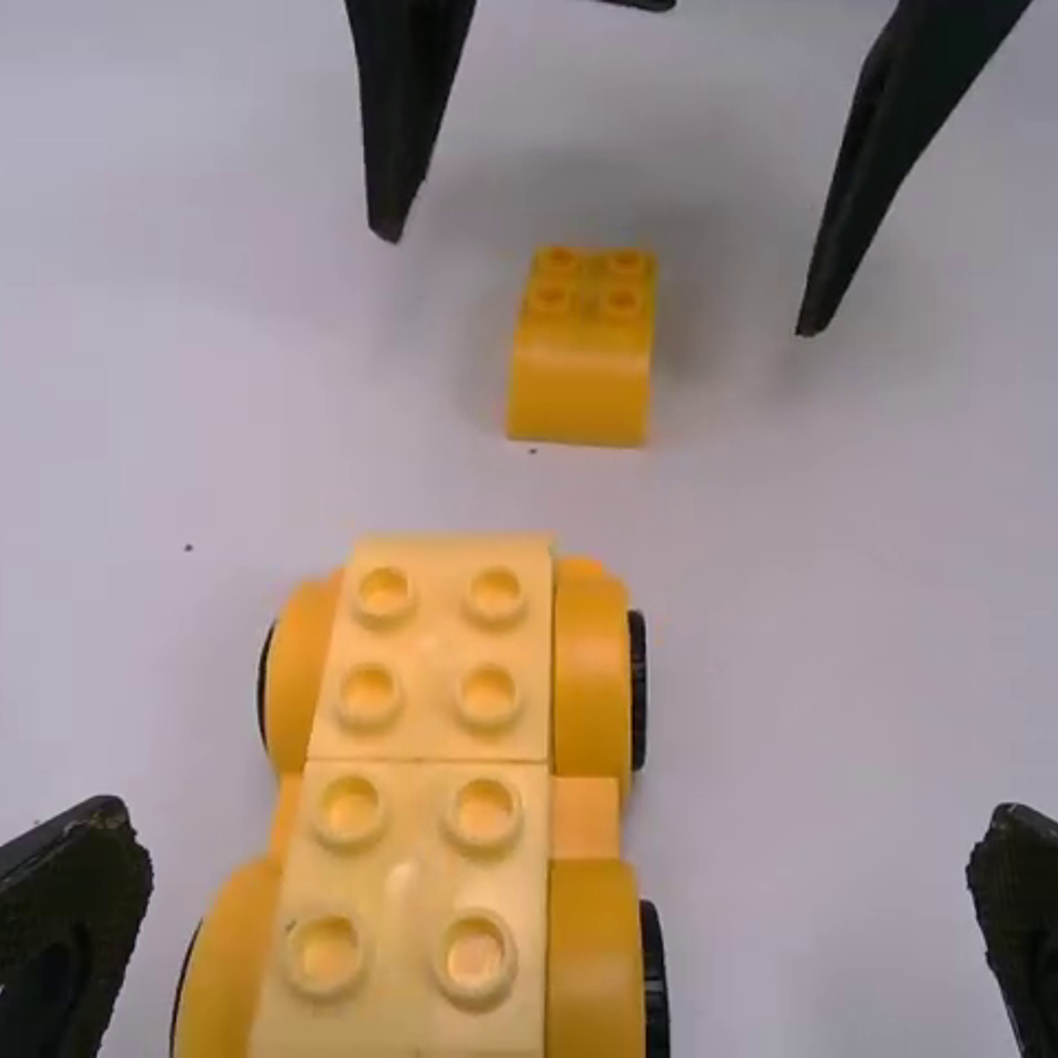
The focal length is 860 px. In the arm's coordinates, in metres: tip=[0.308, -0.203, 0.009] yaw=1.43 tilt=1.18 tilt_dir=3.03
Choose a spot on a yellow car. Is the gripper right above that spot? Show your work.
Yellow car: pixel (433, 805)
Spot straight below the gripper: (562, 882)
Offset right in the image ≈ -0.017 m
Offset up in the image ≈ 0.010 m
Image right, in the arm's axes = (cos(yaw), sin(yaw)) = (cos(1.43), sin(1.43)) = (0.140, 0.990)
Image up, in the arm's axes = (-sin(yaw), cos(yaw)) = (-0.990, 0.140)
Move = offset right × image right + offset up × image up = -0.017 × (0.140, 0.990) + 0.010 × (-0.990, 0.140) = (-0.012, -0.015) m
Goal = tip + move = (0.308, -0.203) + (-0.012, -0.015) = (0.296, -0.218) m
Length of the move = √((-0.012)² + (-0.015)²) = 0.019 m
Lined up (within 0.02 m)? 0.019 < 0.02, so yes
